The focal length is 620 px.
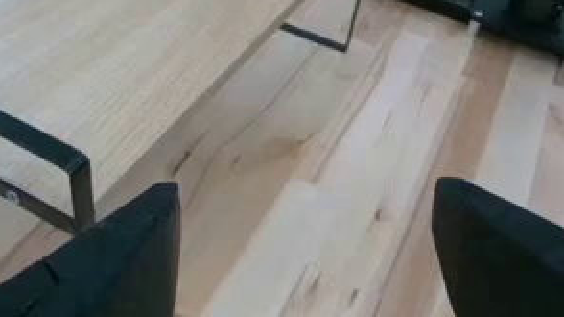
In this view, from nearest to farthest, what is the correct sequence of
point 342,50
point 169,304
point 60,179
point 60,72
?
point 169,304 → point 60,179 → point 60,72 → point 342,50

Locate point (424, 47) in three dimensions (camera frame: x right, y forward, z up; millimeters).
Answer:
(150, 659, 119)

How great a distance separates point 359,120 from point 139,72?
27.4cm

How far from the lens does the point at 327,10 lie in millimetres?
685

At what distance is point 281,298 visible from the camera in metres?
0.42

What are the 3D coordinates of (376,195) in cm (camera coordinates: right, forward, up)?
(7.4, 49.9, -2.7)

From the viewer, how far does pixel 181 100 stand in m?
0.32

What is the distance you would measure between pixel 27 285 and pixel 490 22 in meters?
0.67

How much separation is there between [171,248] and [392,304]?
35.6cm

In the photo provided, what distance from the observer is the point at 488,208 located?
0.09m

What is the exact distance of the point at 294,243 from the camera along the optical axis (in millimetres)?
454

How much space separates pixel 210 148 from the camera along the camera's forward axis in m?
0.51

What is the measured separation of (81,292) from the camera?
67 millimetres

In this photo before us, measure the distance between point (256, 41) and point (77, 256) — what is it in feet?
1.00

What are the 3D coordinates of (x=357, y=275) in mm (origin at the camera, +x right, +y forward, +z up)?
(51, 443, -80)

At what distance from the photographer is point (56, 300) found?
65 mm

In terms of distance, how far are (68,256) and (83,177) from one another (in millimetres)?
172

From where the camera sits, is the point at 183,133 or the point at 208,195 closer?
the point at 208,195

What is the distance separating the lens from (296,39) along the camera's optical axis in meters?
0.64

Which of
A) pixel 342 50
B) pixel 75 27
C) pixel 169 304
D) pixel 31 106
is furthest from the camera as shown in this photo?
pixel 342 50

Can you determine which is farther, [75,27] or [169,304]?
[75,27]

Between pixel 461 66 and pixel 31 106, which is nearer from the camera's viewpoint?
pixel 31 106

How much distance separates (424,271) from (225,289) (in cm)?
14.3
